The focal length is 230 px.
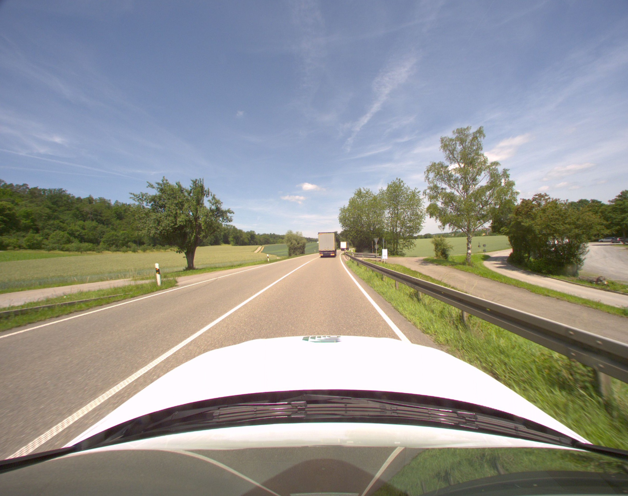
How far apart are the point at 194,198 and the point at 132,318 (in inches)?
1158

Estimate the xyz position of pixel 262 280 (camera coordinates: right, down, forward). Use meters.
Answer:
(-2.72, 1.66, 11.54)

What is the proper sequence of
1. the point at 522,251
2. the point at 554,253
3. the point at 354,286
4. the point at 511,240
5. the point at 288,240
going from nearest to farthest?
the point at 354,286 < the point at 554,253 < the point at 522,251 < the point at 511,240 < the point at 288,240

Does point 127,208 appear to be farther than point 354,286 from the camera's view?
Yes

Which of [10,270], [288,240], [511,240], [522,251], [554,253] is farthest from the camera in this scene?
[288,240]

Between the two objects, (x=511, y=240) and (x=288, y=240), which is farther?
(x=288, y=240)

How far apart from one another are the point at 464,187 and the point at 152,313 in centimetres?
2899

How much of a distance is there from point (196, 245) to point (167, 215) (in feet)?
16.6

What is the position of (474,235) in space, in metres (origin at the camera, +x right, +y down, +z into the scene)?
(18.38, -1.35, 27.67)

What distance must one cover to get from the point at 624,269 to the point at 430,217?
2288 cm

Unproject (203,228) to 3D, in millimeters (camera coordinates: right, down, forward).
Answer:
(-12971, -2083, 26577)

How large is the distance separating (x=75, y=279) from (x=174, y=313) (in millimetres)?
31322

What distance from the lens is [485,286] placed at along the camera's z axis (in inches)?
676

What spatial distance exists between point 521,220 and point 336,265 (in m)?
26.4

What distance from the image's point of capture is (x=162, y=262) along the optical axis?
64158mm

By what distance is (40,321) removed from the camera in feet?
17.7

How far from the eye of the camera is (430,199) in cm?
2692

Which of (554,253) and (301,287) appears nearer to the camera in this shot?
(301,287)

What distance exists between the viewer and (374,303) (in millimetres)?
6366

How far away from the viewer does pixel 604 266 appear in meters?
30.2

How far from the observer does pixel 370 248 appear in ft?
156

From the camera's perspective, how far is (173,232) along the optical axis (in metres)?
27.6

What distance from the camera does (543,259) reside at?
28.8m
